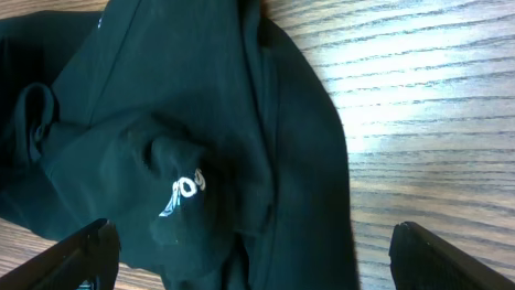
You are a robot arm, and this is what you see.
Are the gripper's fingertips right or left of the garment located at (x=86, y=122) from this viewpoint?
Right.
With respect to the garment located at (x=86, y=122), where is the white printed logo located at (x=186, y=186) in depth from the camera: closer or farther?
Closer.
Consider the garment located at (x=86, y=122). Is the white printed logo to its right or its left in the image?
Right.
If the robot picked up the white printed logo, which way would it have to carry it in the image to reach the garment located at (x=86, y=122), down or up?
Up.
